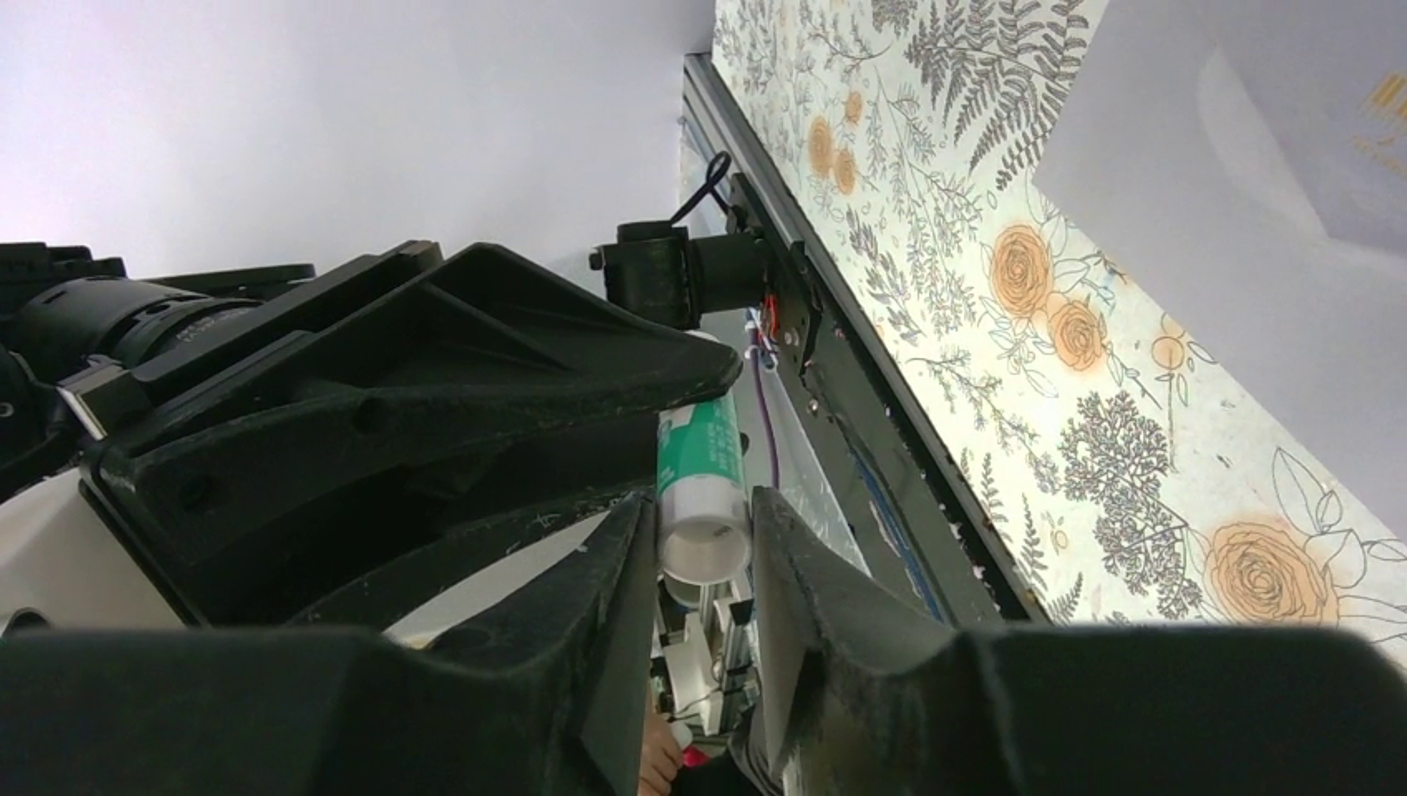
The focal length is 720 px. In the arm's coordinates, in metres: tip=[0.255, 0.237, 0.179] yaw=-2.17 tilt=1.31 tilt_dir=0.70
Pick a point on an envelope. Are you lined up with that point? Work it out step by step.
Envelope: pixel (1223, 165)
Going straight down, the gripper lands at: (1345, 370)
Gap right in the image ≈ -0.056 m
Gap up in the image ≈ 0.037 m
Image right, in the arm's axes = (cos(yaw), sin(yaw)) = (cos(-2.17), sin(-2.17)) = (-0.564, -0.826)
Image up, in the arm's axes = (-sin(yaw), cos(yaw)) = (0.826, -0.564)
Move = gap right × image right + gap up × image up = -0.056 × (-0.564, -0.826) + 0.037 × (0.826, -0.564) = (0.062, 0.025) m
Goal = tip + move = (0.255, 0.237) + (0.062, 0.025) = (0.317, 0.262) m
Distance to move = √(0.062² + 0.025²) = 0.067 m
Lined up (within 0.02 m)? 0.067 ≥ 0.02, so no
